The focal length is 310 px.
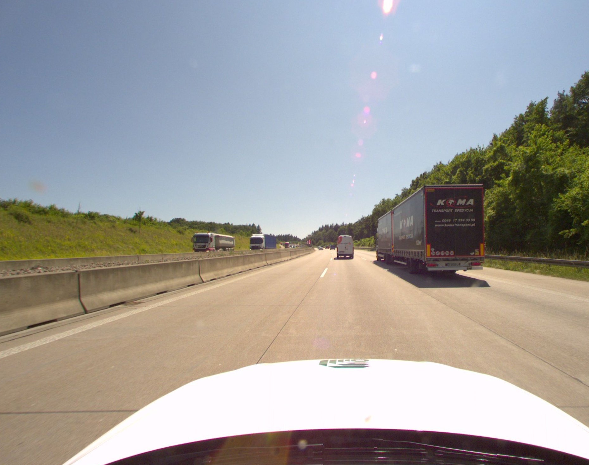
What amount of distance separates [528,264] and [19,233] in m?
44.6

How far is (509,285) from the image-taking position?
1025cm

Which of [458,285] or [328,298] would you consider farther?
[458,285]

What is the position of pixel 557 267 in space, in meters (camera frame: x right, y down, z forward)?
(12.76, 1.65, 13.05)

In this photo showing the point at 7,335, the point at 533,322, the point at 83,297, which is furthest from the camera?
the point at 83,297

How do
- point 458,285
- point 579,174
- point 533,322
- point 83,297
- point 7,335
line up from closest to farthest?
point 533,322 < point 7,335 < point 83,297 < point 458,285 < point 579,174

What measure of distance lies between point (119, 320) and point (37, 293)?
61.9 inches

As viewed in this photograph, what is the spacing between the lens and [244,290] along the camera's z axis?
11237 millimetres

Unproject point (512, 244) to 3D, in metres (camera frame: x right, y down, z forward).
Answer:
(17.83, 0.99, 22.52)

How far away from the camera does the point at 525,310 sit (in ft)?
20.4

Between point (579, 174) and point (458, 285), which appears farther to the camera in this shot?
point (579, 174)

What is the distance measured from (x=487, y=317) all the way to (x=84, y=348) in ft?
23.8

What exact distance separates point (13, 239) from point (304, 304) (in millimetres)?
36947

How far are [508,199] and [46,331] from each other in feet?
93.5

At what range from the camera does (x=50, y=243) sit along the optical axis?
1423 inches

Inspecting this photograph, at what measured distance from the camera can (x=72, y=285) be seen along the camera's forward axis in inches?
310

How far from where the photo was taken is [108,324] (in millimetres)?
6838

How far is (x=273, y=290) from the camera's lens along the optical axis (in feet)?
35.9

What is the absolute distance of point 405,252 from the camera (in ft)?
53.2

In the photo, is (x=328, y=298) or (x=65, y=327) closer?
(x=65, y=327)

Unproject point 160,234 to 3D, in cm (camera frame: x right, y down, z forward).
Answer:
(-2499, 46, 6360)

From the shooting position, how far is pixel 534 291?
8.75 meters

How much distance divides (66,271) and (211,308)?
436 cm
